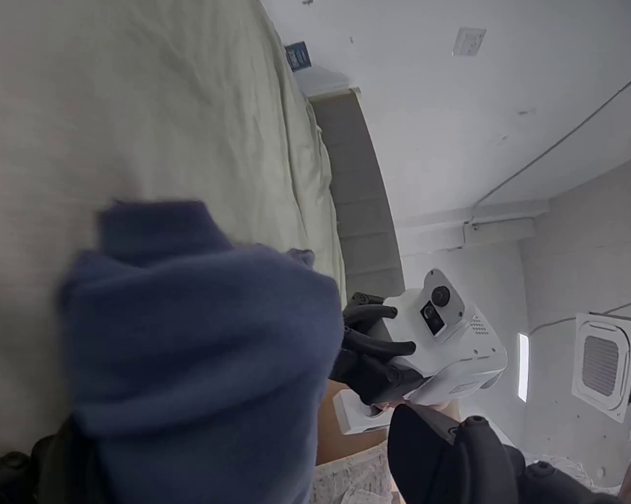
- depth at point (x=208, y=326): 8 centimeters.
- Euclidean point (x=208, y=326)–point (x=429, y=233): 596 centimeters.
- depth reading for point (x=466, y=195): 398 centimeters.
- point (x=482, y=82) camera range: 136 centimeters.
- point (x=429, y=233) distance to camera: 551 centimeters.
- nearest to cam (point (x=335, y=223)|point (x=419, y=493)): Point (x=419, y=493).
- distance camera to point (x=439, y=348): 19 centimeters.
